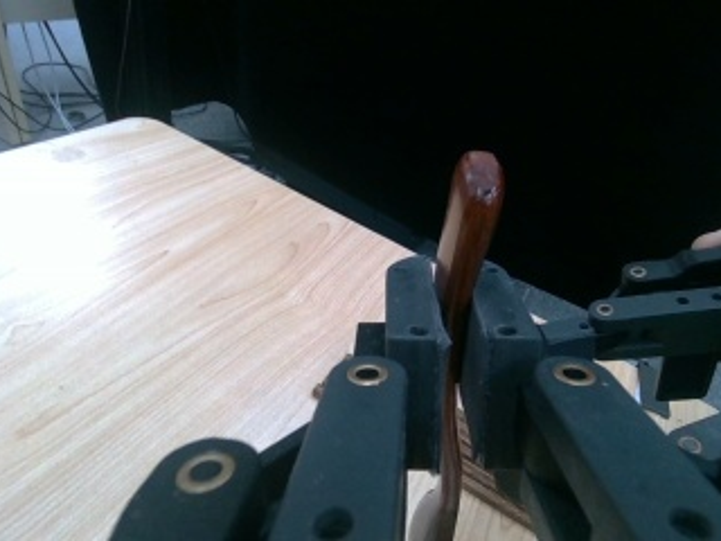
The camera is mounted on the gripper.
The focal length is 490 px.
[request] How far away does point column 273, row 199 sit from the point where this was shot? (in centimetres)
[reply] 44.1 centimeters.
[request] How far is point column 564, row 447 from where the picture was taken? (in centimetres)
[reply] 6.1 centimeters.
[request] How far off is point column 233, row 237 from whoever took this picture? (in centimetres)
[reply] 38.8 centimeters.
